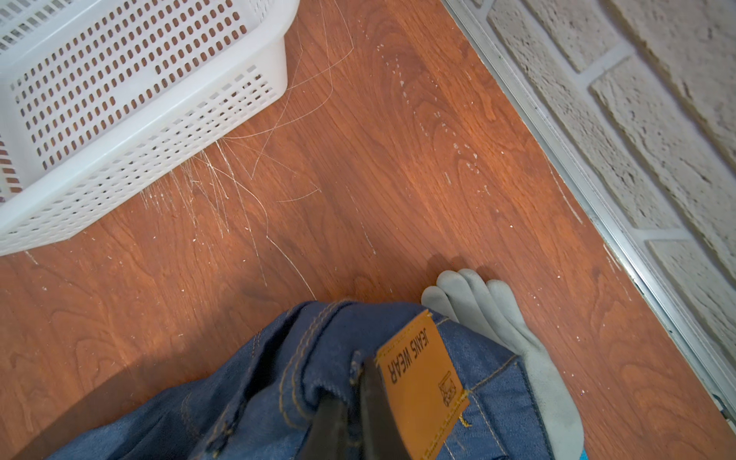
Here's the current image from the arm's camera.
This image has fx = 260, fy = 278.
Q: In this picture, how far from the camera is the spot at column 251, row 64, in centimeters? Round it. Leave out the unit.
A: 17
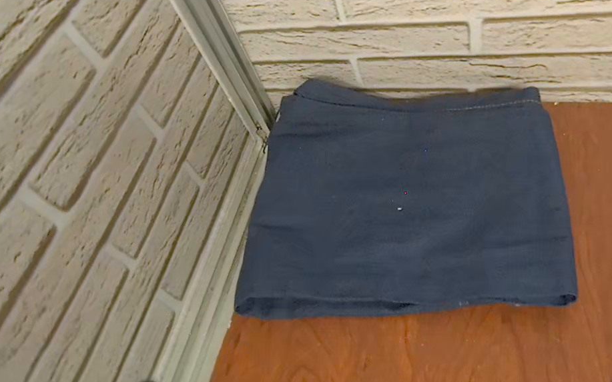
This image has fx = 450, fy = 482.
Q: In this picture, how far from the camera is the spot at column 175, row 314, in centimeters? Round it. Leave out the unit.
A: 55
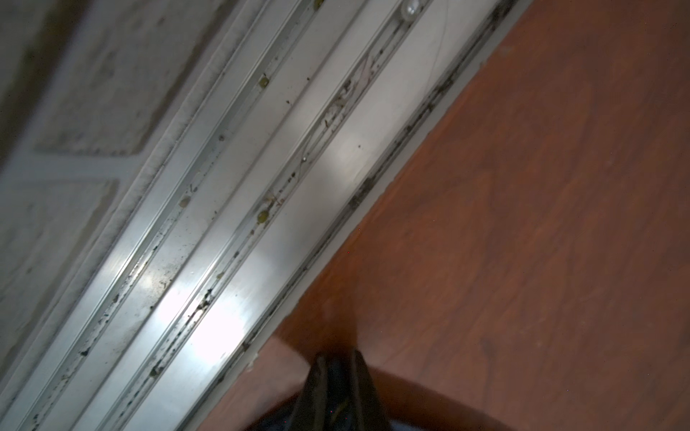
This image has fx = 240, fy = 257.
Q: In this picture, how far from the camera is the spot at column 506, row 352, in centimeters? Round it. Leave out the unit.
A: 10
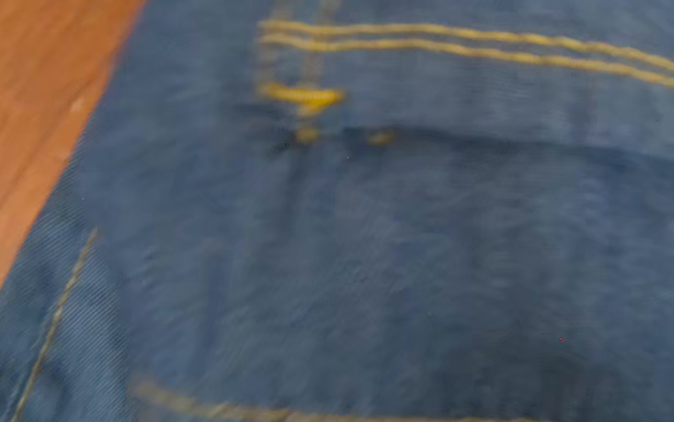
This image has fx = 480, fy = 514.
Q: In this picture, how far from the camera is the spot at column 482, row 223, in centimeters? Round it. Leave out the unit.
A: 9
